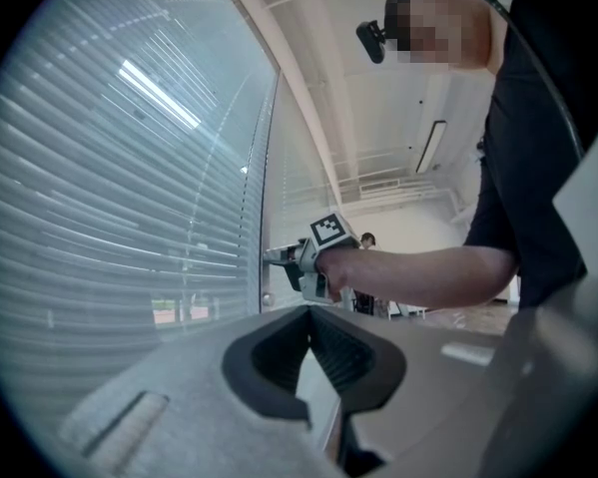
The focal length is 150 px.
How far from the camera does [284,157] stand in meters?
0.587

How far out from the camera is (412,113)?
4.683 feet

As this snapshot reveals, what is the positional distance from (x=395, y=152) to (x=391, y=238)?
167.3 centimetres

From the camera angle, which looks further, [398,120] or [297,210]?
[398,120]

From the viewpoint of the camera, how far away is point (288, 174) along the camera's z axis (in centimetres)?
60.4

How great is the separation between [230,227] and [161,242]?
14.4 cm

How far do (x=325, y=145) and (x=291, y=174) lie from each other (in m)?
1.817

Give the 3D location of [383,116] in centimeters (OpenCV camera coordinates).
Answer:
(121.4, -174.2, 159.6)

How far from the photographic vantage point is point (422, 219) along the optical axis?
264.5cm

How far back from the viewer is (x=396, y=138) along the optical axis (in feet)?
6.244

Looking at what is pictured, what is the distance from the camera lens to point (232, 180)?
31.7 centimetres

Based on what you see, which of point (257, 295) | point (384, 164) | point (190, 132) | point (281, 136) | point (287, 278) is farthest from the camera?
point (384, 164)

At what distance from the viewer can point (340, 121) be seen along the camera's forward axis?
1.761 metres

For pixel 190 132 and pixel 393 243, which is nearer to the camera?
pixel 190 132

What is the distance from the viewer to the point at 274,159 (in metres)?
0.502

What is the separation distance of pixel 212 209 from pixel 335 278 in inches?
10.16

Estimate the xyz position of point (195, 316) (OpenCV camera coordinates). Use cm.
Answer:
(-16.8, 12.9, 20.3)

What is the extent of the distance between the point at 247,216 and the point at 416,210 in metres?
3.622

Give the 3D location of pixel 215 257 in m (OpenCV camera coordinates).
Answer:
(-0.157, 0.037, 0.261)

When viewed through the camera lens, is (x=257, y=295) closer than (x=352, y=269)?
No

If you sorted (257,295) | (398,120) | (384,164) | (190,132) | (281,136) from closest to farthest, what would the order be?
(190,132), (257,295), (281,136), (398,120), (384,164)

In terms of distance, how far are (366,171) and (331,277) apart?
3.147m

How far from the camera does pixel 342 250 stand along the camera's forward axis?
24.0 centimetres
